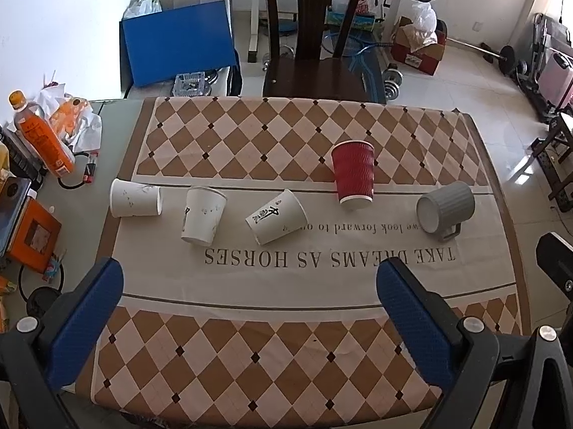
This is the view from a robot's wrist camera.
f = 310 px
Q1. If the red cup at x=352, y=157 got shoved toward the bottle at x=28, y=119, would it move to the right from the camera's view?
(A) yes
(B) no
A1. (B)

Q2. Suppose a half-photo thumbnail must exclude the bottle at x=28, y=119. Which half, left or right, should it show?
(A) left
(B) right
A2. (B)

